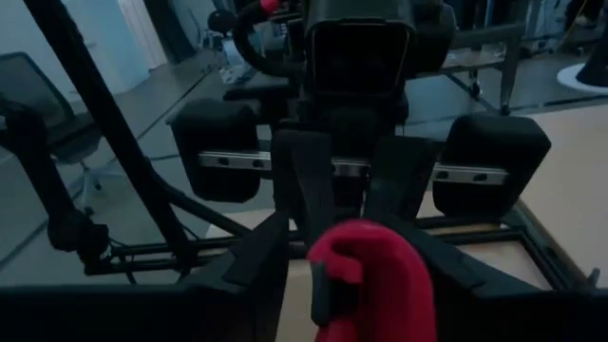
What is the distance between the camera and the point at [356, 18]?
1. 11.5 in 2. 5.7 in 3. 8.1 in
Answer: 2. 5.7 in
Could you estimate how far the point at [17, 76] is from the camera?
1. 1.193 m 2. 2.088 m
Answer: 2. 2.088 m
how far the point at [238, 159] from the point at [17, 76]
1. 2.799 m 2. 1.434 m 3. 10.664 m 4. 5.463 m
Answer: 1. 2.799 m
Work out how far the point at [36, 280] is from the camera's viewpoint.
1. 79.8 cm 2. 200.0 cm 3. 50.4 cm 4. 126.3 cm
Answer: 2. 200.0 cm
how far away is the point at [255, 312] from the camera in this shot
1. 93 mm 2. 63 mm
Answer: 2. 63 mm
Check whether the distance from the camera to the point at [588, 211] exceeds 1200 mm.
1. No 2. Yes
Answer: 1. No
